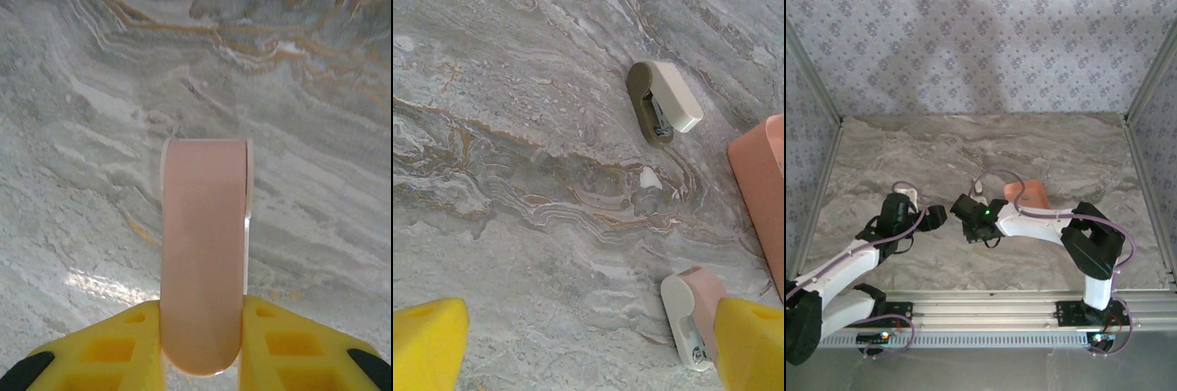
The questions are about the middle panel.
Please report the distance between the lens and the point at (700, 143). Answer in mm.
289 millimeters
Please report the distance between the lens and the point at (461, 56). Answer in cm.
19.3 centimeters
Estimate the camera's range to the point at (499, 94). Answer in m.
0.199 meters
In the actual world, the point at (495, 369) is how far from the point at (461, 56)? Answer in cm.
17.7 centimeters
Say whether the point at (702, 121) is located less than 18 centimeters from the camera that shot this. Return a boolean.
False
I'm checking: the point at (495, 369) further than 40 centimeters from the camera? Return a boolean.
False
